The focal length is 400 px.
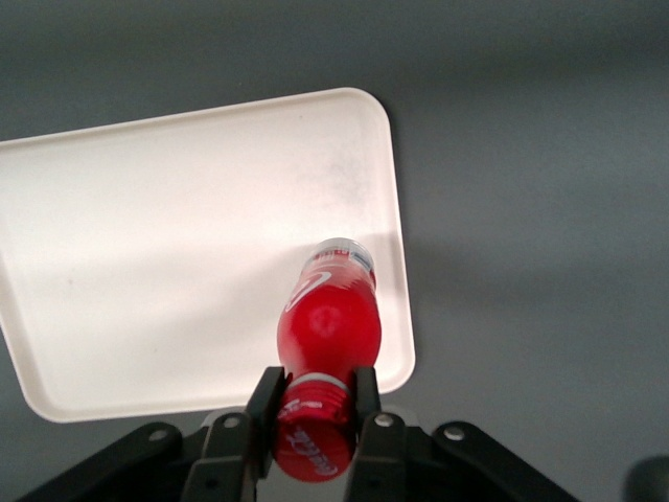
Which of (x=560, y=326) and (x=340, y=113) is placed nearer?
(x=340, y=113)

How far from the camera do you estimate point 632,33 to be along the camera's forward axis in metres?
0.309

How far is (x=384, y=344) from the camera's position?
1.204ft

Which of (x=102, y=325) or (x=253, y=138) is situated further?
(x=102, y=325)

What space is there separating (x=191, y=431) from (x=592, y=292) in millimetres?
400

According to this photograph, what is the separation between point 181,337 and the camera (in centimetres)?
37.6

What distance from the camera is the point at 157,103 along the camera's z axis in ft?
1.095

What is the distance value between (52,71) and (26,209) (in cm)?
12.2

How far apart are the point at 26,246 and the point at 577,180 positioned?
48.8 cm

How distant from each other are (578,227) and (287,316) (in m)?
0.285

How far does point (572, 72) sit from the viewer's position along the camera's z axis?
1.039 feet

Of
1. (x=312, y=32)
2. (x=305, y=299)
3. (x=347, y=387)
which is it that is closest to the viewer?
(x=347, y=387)

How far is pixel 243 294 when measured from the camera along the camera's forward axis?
0.365 meters

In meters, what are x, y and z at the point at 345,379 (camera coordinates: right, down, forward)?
(0.002, 0.046, 0.146)

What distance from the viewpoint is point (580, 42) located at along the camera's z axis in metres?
0.312

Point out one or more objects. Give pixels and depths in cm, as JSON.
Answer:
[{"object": "coke bottle", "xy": [328, 319], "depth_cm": 16.9}, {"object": "tray", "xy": [178, 251], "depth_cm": 35.9}]

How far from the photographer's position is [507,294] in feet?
1.170

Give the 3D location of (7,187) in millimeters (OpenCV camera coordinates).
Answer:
(-293, -56, 353)
